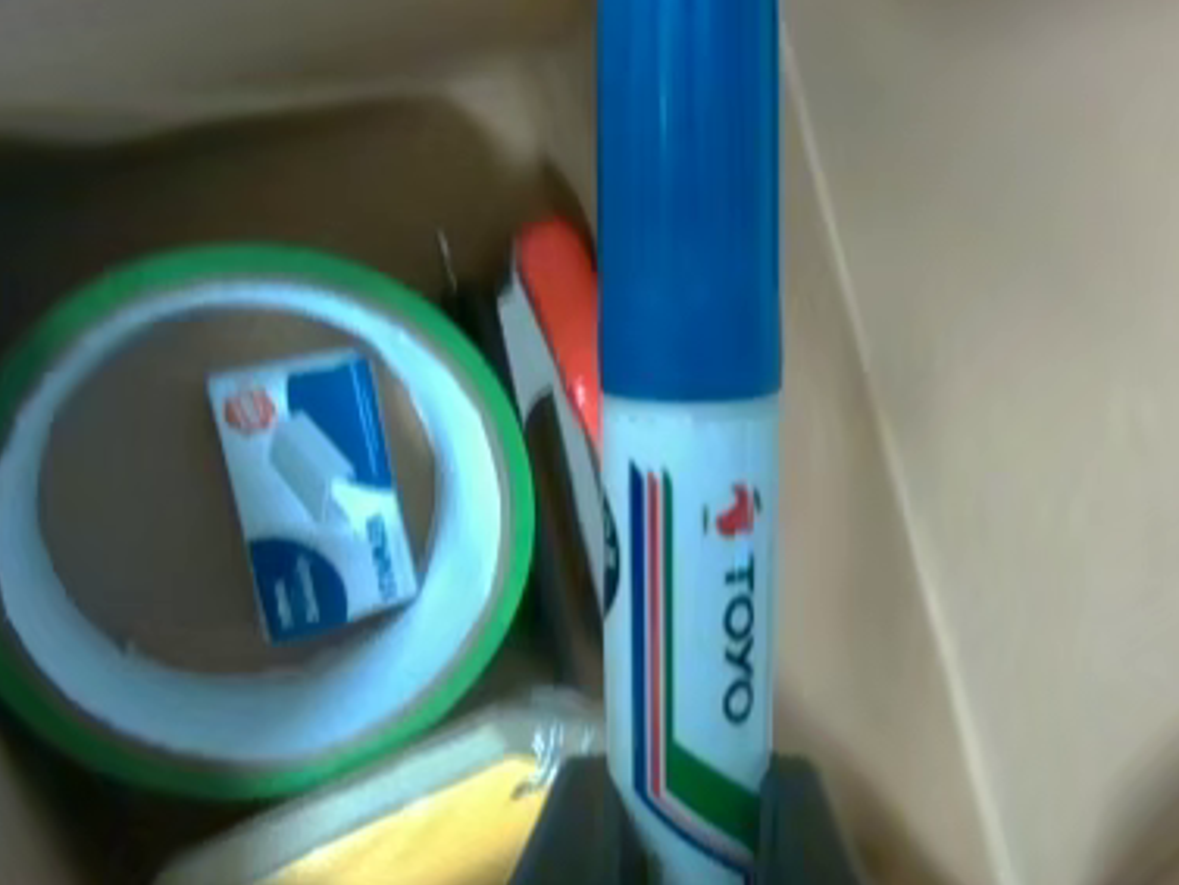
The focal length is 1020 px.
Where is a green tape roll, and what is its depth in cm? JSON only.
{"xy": [207, 736], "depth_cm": 17.2}
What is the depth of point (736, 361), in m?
0.079
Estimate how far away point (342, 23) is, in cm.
15.5
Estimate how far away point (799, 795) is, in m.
0.082
